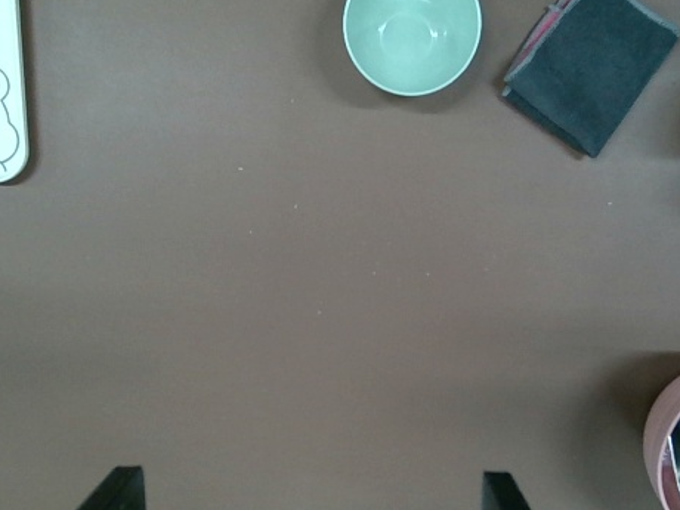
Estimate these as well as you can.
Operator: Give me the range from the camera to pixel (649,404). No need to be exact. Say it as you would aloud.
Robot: Five hundred ninety-nine millimetres
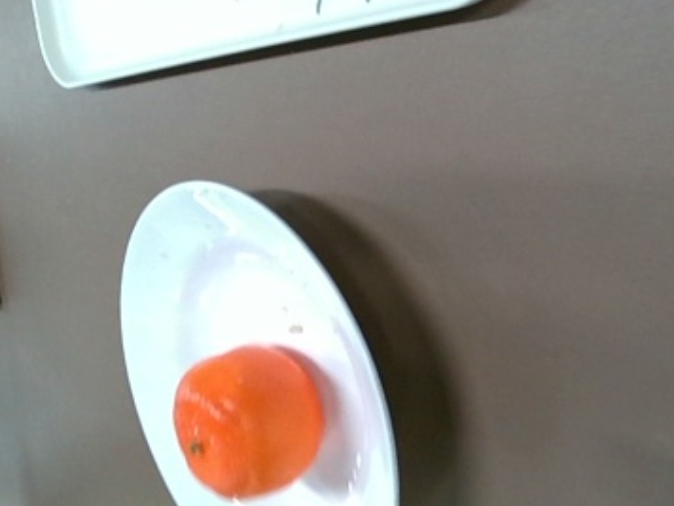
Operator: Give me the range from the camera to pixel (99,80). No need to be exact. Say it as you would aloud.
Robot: Four hundred fifty millimetres
